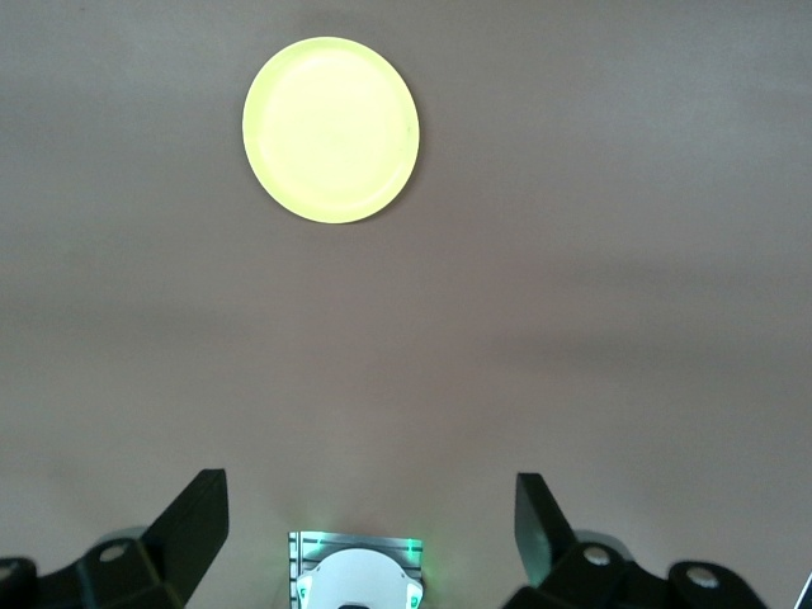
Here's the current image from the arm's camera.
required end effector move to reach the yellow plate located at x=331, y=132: left: 0.07 metres, up: 0.20 metres, forward: 0.38 metres
